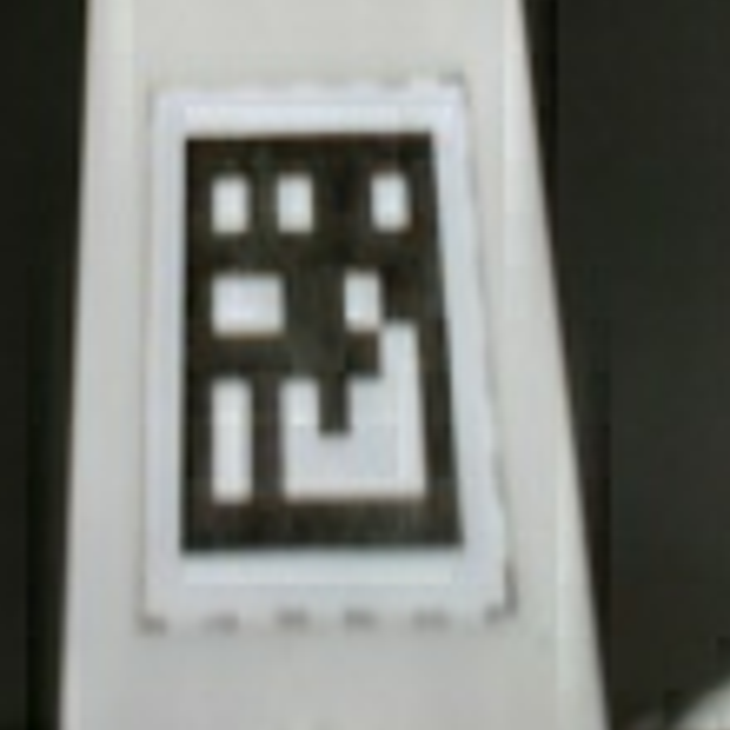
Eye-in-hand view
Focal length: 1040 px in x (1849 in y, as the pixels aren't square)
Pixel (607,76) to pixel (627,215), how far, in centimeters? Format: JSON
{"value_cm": 1.6}
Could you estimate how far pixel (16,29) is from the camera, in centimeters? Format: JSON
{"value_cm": 18.4}
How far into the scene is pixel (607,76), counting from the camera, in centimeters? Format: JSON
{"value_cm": 19.8}
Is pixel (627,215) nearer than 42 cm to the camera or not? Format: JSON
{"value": true}
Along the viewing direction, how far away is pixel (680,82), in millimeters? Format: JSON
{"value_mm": 200}
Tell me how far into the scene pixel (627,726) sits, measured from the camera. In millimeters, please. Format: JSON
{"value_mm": 179}
